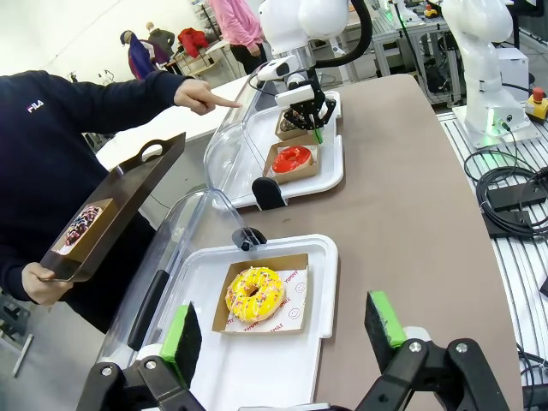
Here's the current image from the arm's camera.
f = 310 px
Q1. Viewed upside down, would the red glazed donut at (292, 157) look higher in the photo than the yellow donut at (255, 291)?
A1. no

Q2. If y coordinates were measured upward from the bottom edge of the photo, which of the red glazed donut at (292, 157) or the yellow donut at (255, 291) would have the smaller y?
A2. the yellow donut

